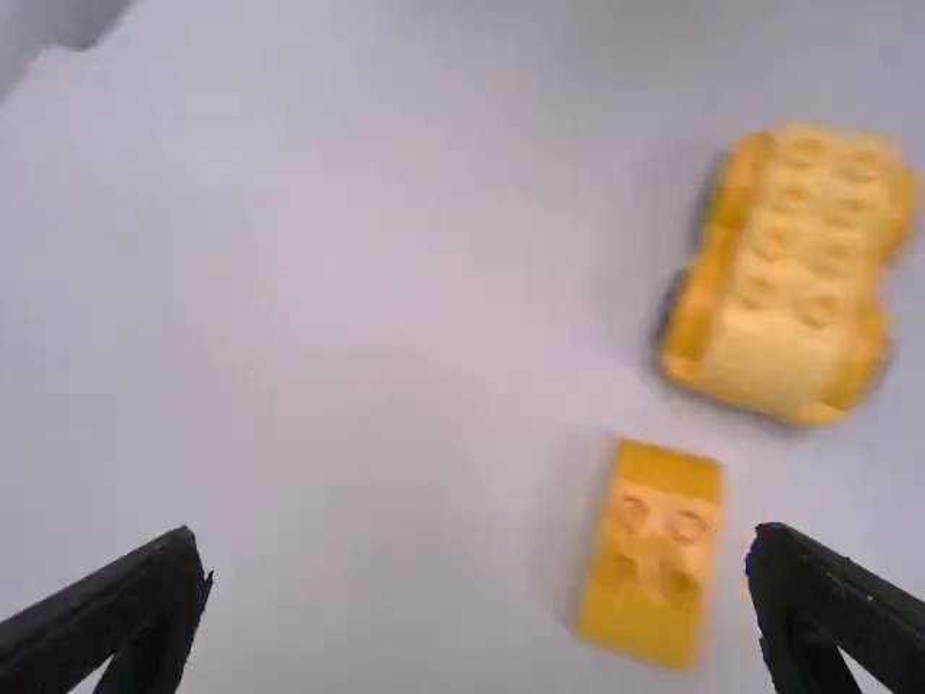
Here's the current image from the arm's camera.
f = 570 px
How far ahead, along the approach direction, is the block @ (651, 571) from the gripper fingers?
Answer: 4.4 cm ahead.
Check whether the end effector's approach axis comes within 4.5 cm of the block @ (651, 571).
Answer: No
